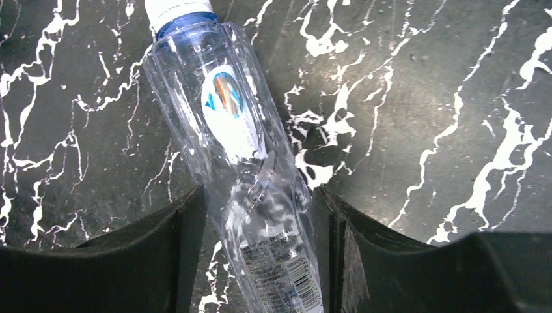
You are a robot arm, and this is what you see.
(1) What is the distance between the camera and pixel (45,64)?
(1) 21.6 cm (2) 4.9 cm (3) 10.3 cm
Solution: 1
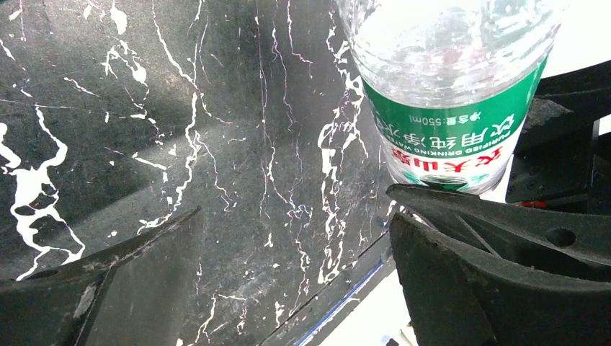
(2) What is the distance between the camera and pixel (250,293)?
(1) 14.9 cm (2) 26.8 cm
Solution: 2
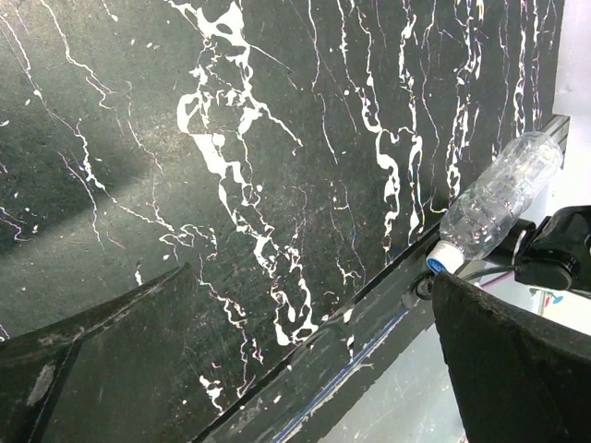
(3) What is the distance between the camera and pixel (345,236)?
(1) 62.0 cm (2) 17.7 cm (3) 115.8 cm (4) 33.2 cm
Solution: 4
